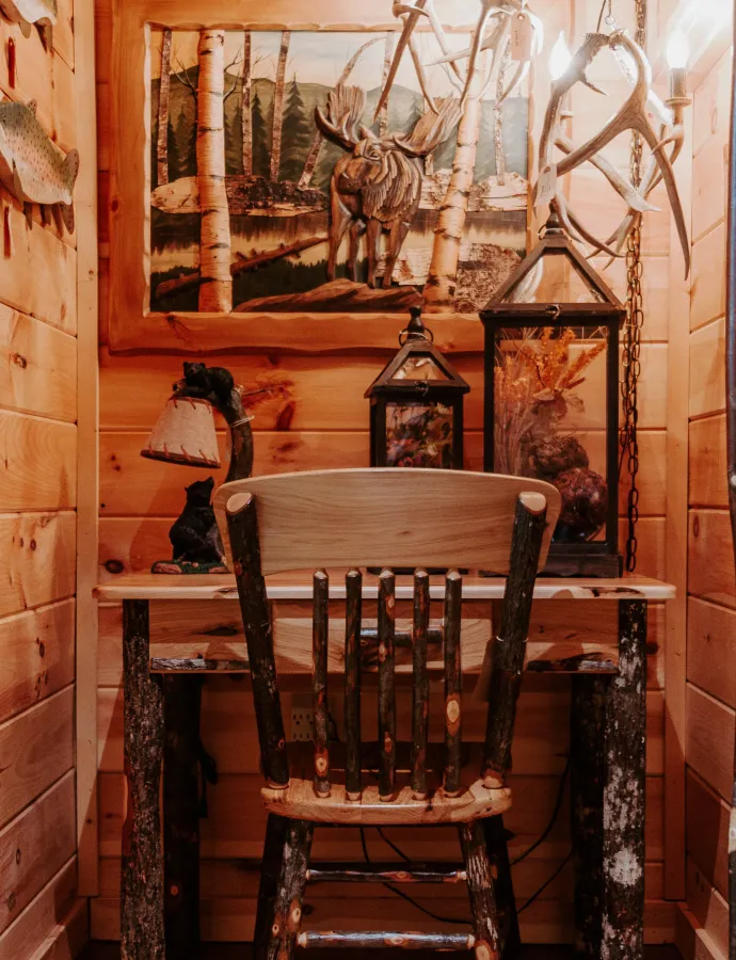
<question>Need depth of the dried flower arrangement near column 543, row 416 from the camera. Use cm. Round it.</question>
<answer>Roughly 225 cm.</answer>
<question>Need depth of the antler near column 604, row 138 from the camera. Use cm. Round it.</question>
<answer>Roughly 213 cm.</answer>
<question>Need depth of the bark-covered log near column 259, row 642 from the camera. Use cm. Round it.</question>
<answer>Roughly 185 cm.</answer>
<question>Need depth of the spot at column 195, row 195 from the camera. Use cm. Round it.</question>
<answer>Roughly 262 cm.</answer>
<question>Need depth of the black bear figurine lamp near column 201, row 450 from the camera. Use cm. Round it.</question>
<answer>Roughly 236 cm.</answer>
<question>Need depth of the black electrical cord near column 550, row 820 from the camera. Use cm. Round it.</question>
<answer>Roughly 260 cm.</answer>
